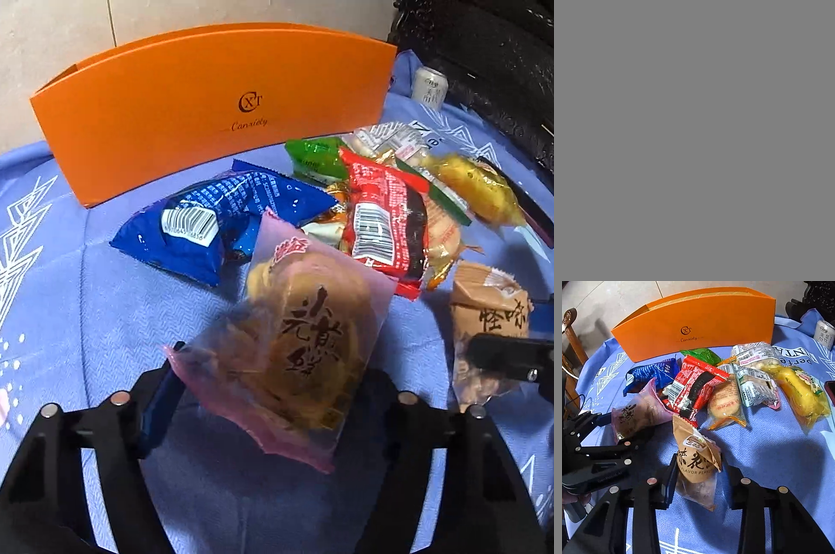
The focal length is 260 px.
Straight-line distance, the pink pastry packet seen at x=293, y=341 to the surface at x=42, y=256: 20.9 cm.
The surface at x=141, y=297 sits 13.7 cm from the camera.
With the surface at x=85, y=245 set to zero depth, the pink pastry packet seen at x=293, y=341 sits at -6.8 cm.
